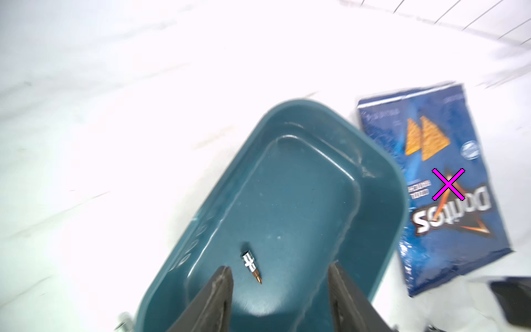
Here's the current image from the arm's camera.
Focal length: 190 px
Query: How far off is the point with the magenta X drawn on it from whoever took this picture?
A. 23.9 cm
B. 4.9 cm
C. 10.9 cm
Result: A.
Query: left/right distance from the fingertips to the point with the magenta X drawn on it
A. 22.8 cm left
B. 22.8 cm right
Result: B.
